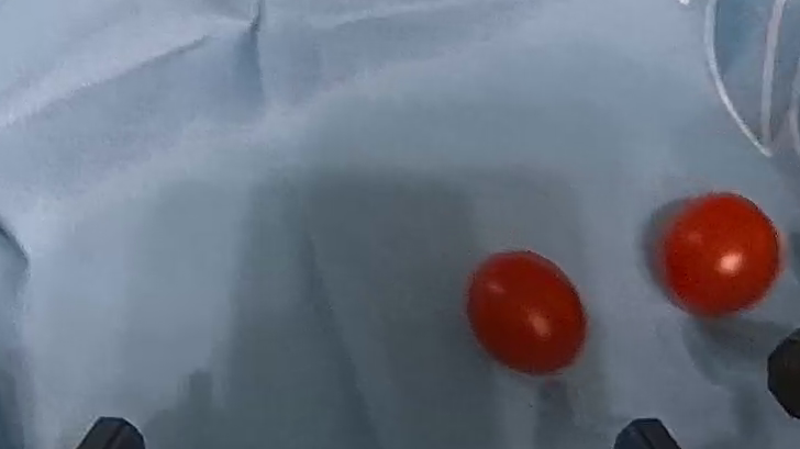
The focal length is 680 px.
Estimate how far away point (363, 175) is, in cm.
18.6
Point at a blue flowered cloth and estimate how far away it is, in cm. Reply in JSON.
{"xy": [195, 3], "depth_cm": 18.2}
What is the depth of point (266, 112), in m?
0.192
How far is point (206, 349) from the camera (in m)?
0.162
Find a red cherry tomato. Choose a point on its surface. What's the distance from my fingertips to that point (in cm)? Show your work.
Where the fingertips would meet: pixel (387, 423), depth ≈ 13.1 cm
Red cherry tomato: pixel (524, 310), depth ≈ 14.5 cm
Forward = object depth − fingertip depth = 14.5 − 13.1 = 1.4 cm
Right of the fingertips ≈ 3.0 cm
Down from the fingertips ≈ -2.1 cm
Total distance = √(forward² + right² + down²) = √(1.4² + 3.0² + (-2.1)²) = 3.9 cm
